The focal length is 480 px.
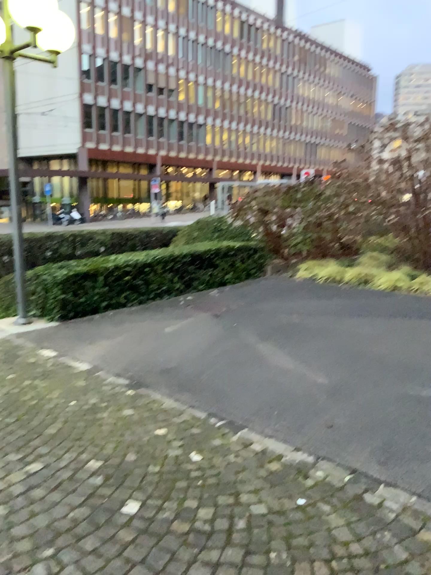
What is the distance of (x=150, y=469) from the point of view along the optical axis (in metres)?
2.72

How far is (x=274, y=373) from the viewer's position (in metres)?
4.27

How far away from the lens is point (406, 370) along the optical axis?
4344 mm

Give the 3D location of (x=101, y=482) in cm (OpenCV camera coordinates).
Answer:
(-62, 110, 260)

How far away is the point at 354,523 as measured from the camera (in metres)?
2.28

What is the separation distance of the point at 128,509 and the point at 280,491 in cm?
79

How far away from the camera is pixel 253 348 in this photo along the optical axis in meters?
4.95

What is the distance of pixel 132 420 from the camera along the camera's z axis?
11.0 feet

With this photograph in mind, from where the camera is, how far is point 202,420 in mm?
3348

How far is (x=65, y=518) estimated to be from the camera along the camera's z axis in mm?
2305

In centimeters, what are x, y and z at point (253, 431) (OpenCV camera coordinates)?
(26, 100, 319)

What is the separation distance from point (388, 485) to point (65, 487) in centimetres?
175

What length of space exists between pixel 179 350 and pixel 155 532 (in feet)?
8.81

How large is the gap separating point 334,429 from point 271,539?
3.98ft

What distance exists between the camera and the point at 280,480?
262 cm

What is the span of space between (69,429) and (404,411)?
2.38 metres

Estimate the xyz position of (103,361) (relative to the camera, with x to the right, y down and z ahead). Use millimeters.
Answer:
(-1053, 760, 4512)
